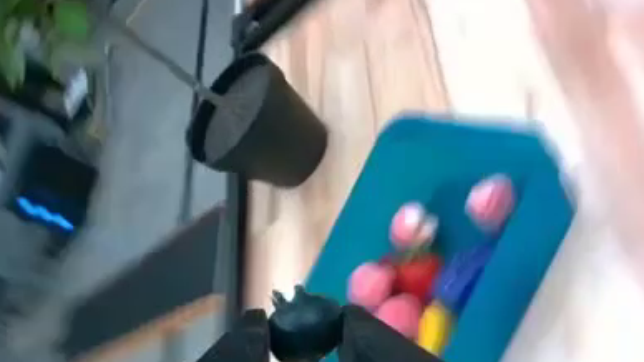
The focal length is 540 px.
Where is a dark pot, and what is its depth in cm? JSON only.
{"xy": [263, 141], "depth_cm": 49.0}
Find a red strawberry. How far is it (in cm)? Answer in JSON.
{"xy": [417, 271], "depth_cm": 36.8}
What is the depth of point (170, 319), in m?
2.328
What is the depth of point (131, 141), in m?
3.591
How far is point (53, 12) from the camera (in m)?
0.371
